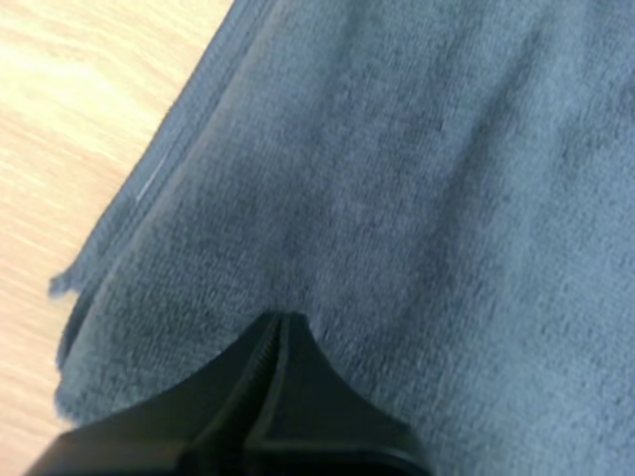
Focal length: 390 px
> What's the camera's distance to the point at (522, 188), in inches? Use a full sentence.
The estimated depth of the point at (522, 188) from the camera is 5.1 inches.
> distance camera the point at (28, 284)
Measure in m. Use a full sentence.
The camera is separated from the point at (28, 284) by 0.117 metres.
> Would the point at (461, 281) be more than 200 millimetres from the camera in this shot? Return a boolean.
False
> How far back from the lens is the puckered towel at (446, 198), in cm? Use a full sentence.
From the viewpoint of this photo, the puckered towel at (446, 198) is 12.8 centimetres away.
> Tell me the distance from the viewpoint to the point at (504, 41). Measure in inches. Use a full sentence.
From where the picture was taken, the point at (504, 41) is about 5.3 inches away.
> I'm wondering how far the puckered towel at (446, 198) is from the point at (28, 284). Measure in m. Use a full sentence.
distance from the point at (28, 284) to the puckered towel at (446, 198) is roughly 0.134 metres
